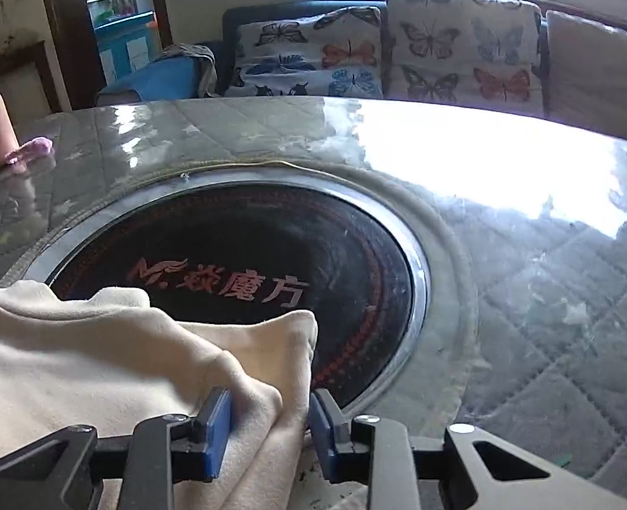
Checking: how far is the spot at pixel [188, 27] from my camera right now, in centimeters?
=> 189.3 centimeters.
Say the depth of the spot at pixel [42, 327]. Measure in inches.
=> 6.5 inches.
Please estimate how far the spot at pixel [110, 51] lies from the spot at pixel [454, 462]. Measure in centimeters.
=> 353.6 centimeters.
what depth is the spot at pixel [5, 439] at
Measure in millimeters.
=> 121 millimeters.
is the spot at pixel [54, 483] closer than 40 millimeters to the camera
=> No.
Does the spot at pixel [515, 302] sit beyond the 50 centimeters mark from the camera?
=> No.
